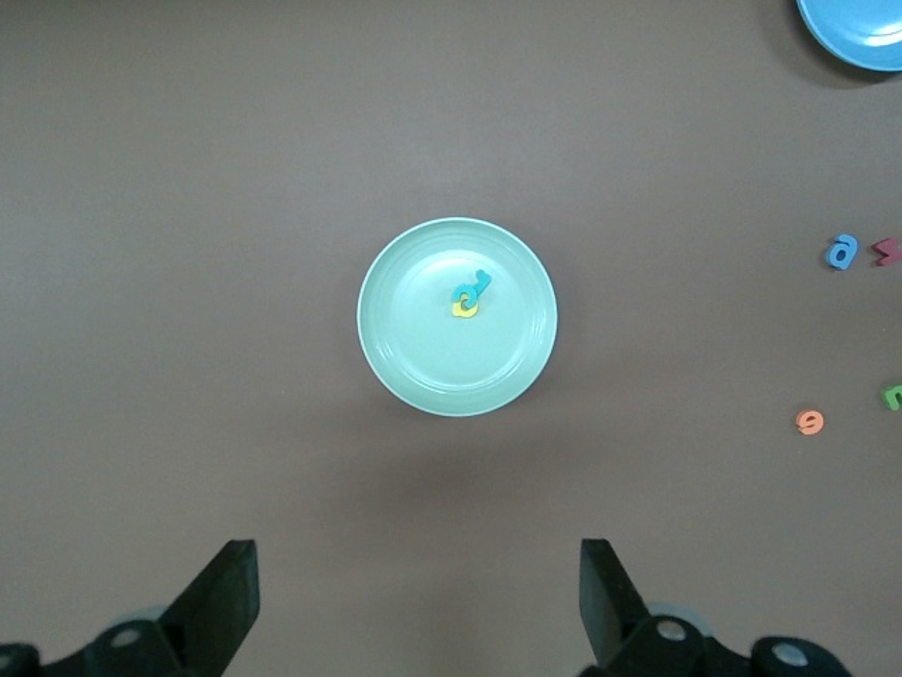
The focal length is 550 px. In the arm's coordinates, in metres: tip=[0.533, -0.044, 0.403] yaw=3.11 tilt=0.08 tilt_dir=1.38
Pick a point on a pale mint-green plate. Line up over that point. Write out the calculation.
Pale mint-green plate: pixel (448, 366)
Spot straight below the gripper: (450, 338)
Gap right in the image ~ -0.002 m
Gap up in the image ~ -0.028 m
Image right, in the arm's axes = (cos(yaw), sin(yaw)) = (cos(3.11), sin(3.11)) = (-1.000, 0.032)
Image up, in the arm's axes = (-sin(yaw), cos(yaw)) = (-0.032, -1.000)
Move = gap right * image right + gap up * image up = -0.002 * (-1.000, 0.032) + (-0.028) * (-0.032, -1.000) = (0.003, 0.028) m
Target = tip + move = (0.533, -0.044) + (0.003, 0.028) = (0.536, -0.016) m
Length of the move = sqrt(0.003**2 + 0.028**2) = 0.028 m
Lined up to begin with (within 0.02 m)? 0.028 >= 0.02, so no
